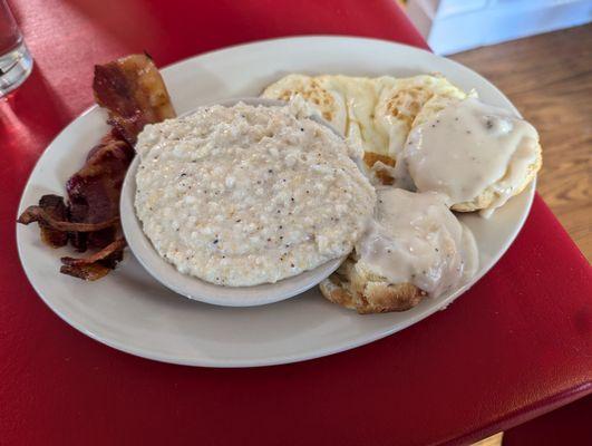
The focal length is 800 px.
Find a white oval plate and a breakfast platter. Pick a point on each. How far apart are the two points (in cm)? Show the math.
White oval plate: at (253, 326), depth: about 44.9 cm
Breakfast platter: at (307, 312), depth: about 45.3 cm
Difference across the image: about 3.1 cm
Depth difference = 45.3 - 44.9 = 0.4 cm
Distance = sqrt(difference across the image^2 + depth difference^2) = sqrt(3.1^2 + 0.4^2) = 3.1 cm
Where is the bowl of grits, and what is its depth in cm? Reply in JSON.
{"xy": [243, 201], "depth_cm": 45.1}
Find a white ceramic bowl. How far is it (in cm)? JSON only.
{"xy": [194, 282], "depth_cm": 43.8}
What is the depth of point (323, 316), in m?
0.449
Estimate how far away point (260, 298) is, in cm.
43.2
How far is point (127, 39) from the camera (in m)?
0.638
